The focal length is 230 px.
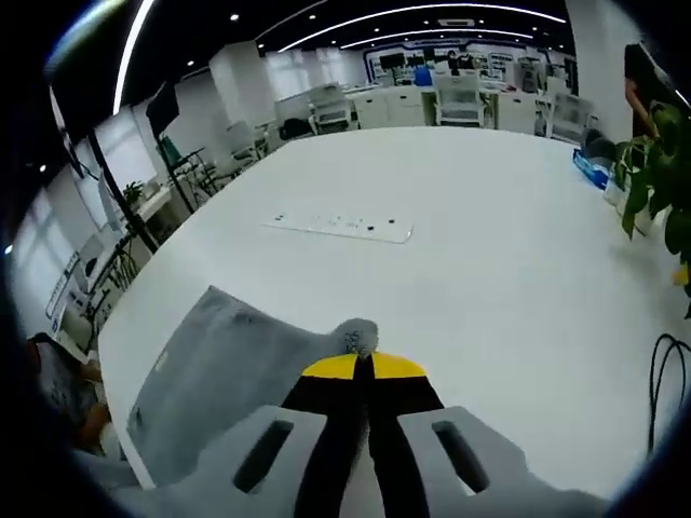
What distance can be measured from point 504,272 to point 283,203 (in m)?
0.448

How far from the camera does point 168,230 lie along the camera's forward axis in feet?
8.232

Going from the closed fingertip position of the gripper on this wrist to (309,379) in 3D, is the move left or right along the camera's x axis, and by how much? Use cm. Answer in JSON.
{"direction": "left", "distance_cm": 3.1}

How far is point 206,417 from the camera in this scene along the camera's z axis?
0.564 feet

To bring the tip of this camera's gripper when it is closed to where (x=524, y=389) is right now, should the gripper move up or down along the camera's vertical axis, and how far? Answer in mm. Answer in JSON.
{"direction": "down", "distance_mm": 67}

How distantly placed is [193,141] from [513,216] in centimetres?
488.2

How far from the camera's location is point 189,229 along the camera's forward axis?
22.30 inches

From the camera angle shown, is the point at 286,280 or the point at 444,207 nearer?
the point at 286,280

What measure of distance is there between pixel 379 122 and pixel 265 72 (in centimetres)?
302.3

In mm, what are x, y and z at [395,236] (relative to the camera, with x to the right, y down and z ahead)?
(54, -22, 320)

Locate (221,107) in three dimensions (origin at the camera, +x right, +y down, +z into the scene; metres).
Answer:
(-2.783, -2.993, 3.385)

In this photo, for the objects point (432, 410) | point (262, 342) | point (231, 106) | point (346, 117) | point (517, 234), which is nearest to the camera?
point (432, 410)

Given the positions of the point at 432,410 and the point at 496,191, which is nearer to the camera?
the point at 432,410

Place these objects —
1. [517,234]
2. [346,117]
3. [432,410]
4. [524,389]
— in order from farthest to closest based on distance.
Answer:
1. [346,117]
2. [517,234]
3. [524,389]
4. [432,410]

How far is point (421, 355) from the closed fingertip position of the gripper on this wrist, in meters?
0.091

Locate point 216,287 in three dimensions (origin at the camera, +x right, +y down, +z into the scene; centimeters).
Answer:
(-24.0, 6.0, 33.5)

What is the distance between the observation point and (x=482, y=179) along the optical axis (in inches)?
15.06

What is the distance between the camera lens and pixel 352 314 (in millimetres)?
245

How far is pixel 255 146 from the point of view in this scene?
9.639ft

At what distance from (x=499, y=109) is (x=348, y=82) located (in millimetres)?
5370

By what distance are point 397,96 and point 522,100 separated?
1294mm

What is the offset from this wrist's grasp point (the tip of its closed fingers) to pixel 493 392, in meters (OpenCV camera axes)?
(0.108, 0.067, 0.018)

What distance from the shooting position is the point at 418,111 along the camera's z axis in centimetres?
199.1

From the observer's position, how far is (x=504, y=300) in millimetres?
206

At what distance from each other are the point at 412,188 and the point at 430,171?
0.083 m

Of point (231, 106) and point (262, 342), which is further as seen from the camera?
point (231, 106)

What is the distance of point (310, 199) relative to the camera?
467 millimetres
